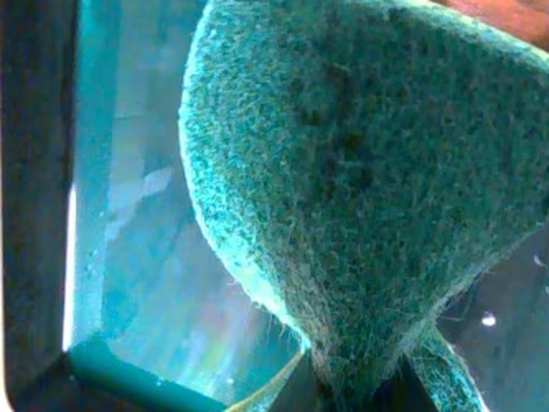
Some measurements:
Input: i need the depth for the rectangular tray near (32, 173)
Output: Roughly 29.5 cm.
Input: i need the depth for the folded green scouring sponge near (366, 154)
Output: Roughly 7.7 cm.
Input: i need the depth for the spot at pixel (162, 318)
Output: Roughly 32.4 cm.
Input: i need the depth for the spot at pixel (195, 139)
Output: Roughly 8.7 cm.
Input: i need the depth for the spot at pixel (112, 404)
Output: Roughly 34.9 cm.
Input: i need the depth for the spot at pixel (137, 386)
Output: Roughly 34.7 cm.
